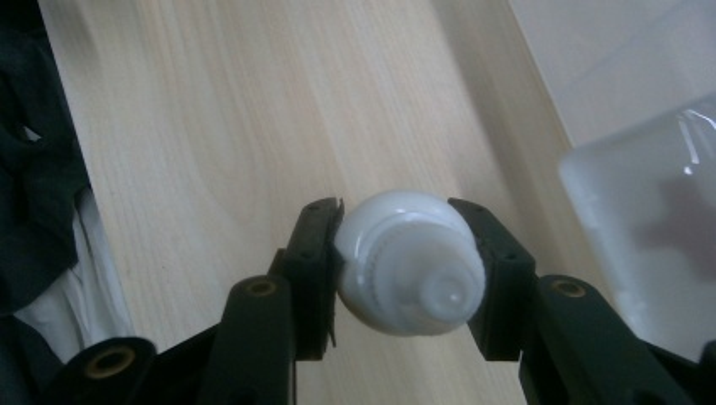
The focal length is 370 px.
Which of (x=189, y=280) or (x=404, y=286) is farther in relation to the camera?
(x=189, y=280)

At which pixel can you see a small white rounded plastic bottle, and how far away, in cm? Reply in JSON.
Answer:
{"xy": [409, 260], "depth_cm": 7.1}

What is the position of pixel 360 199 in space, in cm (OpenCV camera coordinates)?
(0.2, -0.2, 16.6)

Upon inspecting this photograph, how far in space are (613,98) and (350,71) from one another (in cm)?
12.3

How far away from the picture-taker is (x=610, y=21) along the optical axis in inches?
6.77

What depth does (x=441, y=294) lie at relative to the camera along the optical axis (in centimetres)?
6.8

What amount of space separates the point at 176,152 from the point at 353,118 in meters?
0.08

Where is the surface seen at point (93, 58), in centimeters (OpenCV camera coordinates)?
(-12.4, -6.9, 17.2)

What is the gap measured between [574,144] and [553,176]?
0.02m

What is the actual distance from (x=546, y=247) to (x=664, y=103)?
8.8cm

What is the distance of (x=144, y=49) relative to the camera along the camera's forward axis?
0.17m

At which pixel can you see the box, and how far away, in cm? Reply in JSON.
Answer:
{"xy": [649, 245], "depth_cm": 10.7}

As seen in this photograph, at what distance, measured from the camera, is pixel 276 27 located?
0.17 meters

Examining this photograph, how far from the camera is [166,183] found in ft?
0.55

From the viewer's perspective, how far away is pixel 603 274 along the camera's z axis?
164 millimetres

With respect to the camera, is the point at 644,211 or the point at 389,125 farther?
the point at 389,125

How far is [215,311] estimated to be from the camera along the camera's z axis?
16.3 centimetres

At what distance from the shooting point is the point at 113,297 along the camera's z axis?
23.7 centimetres

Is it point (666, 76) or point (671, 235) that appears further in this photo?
point (666, 76)
